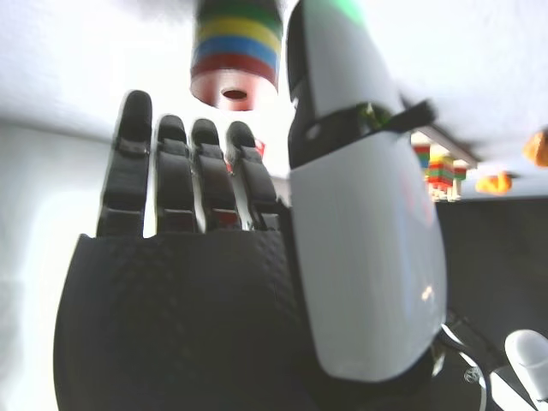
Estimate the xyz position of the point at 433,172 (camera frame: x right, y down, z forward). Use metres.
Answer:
(0.171, -0.044, 0.291)

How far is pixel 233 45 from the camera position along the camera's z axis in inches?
4.72

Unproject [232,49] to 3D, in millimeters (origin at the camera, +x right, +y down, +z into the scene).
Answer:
(-20, -74, 120)

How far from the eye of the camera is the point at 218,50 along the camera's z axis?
0.120 metres

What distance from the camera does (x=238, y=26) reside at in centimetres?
12.0

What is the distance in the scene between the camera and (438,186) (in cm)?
30.0

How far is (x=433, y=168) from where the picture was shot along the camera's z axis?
0.291 m

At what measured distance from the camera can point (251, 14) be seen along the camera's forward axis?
12.1cm

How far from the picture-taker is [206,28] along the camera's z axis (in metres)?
0.124

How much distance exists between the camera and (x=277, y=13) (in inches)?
5.02

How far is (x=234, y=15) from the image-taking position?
0.120 m
